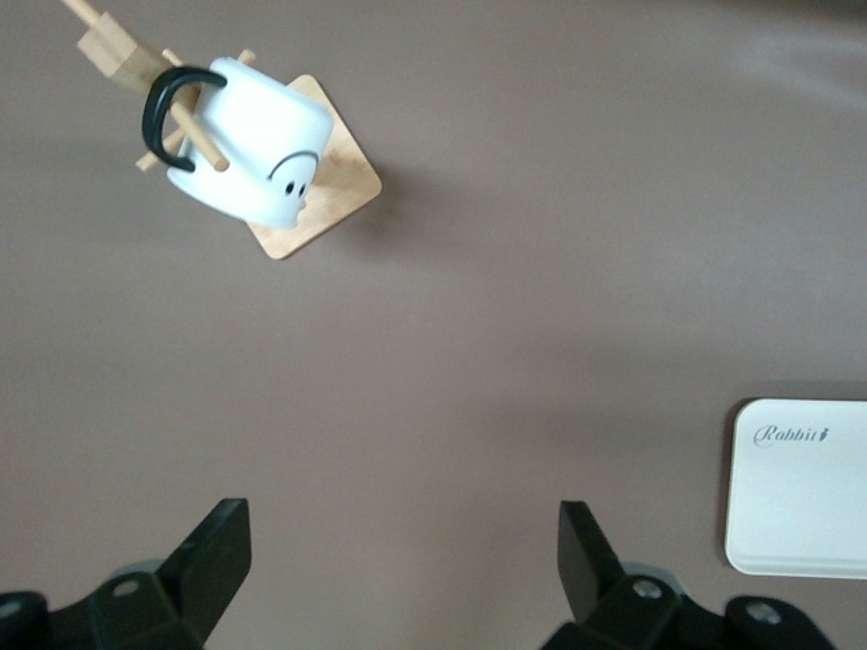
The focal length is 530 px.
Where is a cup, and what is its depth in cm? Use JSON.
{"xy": [272, 132], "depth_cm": 32.9}
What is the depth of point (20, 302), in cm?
64.6
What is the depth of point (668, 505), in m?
0.646
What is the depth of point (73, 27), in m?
0.612
